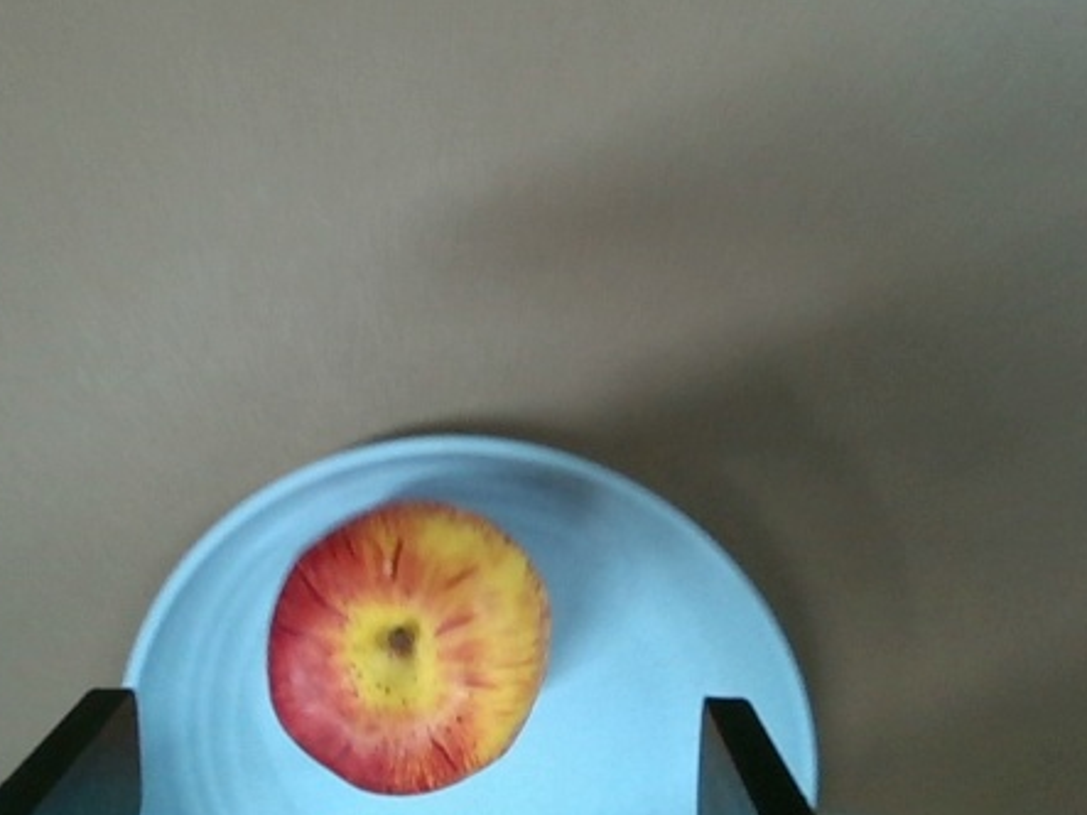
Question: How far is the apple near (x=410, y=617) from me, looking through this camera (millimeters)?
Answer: Around 227 millimeters

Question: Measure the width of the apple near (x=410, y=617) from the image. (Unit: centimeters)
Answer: Around 6.8 centimeters

